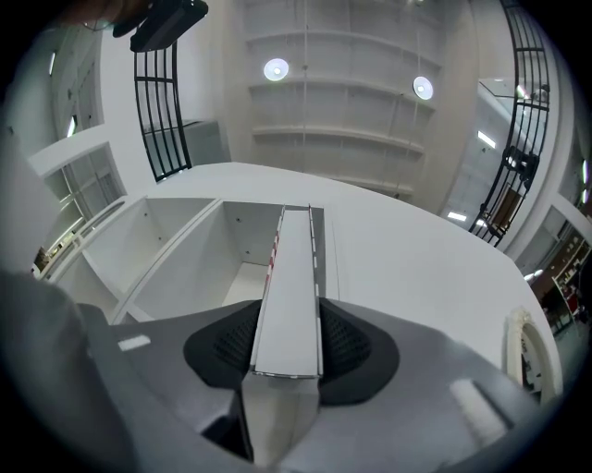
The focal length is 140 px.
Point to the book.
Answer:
[291,297]

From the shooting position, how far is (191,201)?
1.218ft

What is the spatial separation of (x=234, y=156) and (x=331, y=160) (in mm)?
2155

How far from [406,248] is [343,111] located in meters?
3.030

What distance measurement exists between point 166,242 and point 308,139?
10.468ft

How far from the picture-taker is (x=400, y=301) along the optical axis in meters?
0.342

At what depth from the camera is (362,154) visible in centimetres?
278.9

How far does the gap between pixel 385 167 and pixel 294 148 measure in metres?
2.230

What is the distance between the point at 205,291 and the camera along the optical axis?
11.67 inches

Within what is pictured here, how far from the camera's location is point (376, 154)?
8.961 feet

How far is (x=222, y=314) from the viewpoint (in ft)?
0.244

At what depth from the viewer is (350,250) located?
510mm

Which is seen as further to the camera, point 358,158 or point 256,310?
point 358,158

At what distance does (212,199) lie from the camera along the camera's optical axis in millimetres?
357

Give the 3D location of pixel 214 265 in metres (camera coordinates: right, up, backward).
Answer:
(-0.205, -0.087, -0.328)

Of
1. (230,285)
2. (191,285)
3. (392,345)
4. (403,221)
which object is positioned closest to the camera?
(392,345)

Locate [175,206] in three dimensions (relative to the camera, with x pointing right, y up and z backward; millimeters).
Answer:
(-404, 87, -390)

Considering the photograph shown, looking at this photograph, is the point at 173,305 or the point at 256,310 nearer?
the point at 256,310
